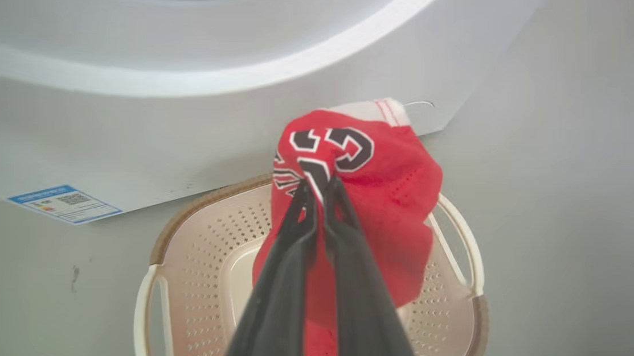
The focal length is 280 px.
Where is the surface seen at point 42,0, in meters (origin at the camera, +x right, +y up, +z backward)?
(-0.173, 0.112, -0.168)

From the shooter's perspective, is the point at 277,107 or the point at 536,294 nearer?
the point at 277,107

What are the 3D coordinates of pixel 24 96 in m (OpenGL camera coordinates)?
(-0.215, 0.060, -0.201)

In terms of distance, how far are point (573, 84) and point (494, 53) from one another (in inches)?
17.20

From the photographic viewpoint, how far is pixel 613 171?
18.74 inches

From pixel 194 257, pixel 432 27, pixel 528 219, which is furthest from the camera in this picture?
pixel 528 219

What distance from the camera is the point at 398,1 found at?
0.23 meters

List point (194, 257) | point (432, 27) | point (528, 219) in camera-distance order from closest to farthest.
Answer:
point (432, 27)
point (194, 257)
point (528, 219)

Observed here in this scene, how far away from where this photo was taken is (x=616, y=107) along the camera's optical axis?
53.7 cm

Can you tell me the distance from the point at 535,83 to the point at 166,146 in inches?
27.34

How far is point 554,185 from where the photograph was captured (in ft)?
1.53

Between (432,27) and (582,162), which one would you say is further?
(582,162)

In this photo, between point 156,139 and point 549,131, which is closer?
point 156,139

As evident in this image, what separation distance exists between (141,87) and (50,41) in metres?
0.06

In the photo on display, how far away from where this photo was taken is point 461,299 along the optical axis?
284mm

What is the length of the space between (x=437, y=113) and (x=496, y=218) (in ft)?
0.66

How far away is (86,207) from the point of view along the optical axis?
0.37 meters

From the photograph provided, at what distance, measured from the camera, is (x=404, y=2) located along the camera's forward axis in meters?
0.23

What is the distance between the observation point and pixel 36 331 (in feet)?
1.25

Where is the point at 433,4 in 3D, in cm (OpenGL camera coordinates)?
(9.6, 14.5, -22.3)

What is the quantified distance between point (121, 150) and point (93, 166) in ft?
0.14

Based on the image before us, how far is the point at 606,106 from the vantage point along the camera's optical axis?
0.54 meters

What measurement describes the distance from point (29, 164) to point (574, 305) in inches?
27.38
